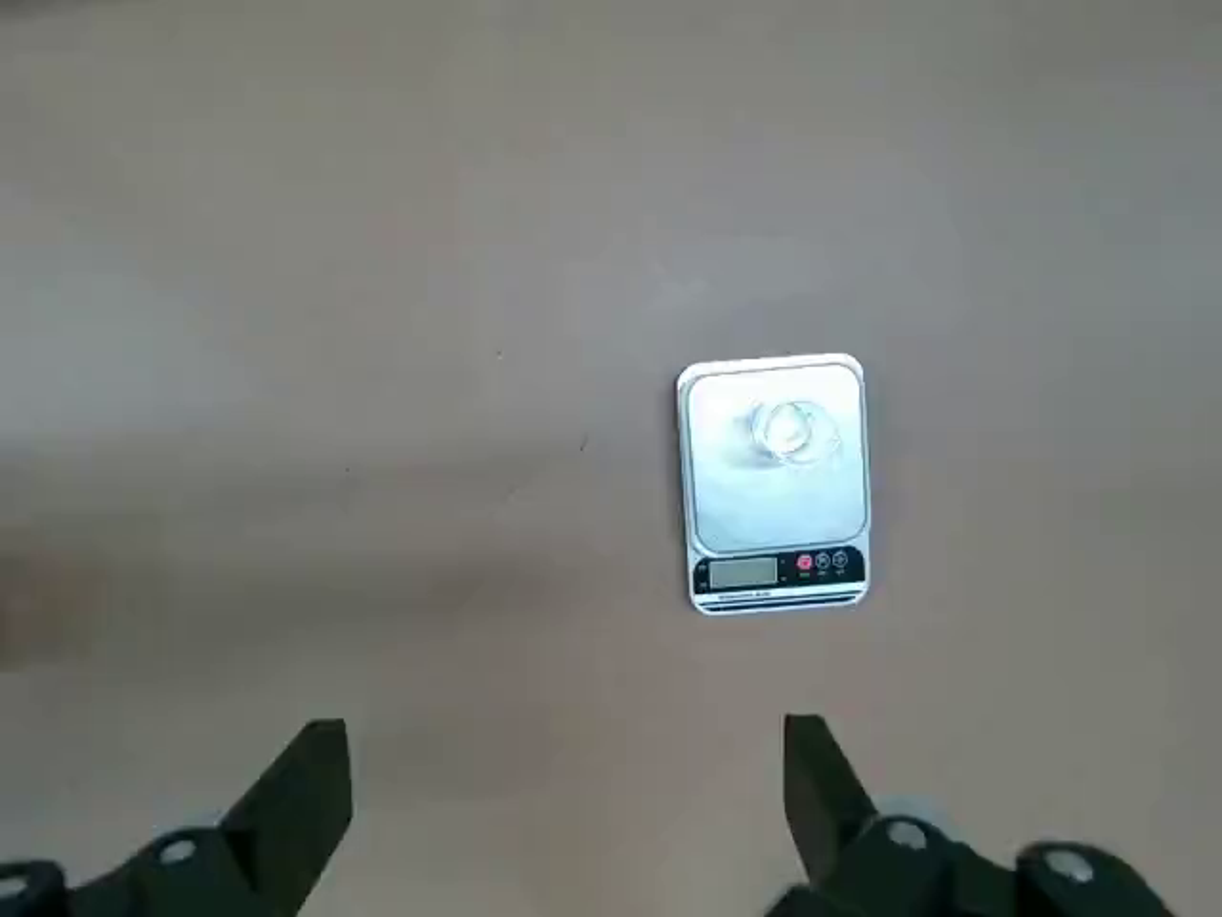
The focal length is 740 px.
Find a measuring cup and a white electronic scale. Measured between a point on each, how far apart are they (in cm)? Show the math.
Measuring cup: pixel (783, 428), depth ~ 56.7 cm
White electronic scale: pixel (772, 484), depth ~ 57.7 cm
Gap across the image ~ 4.3 cm
Depth gap = 57.7 - 56.7 = 1.0 cm
Distance = sqrt(gap across the image**2 + depth gap**2) = sqrt(4.3**2 + 1.0**2) = 4.4 cm
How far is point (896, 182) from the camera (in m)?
0.582
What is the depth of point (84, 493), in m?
0.597
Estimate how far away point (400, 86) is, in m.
0.566
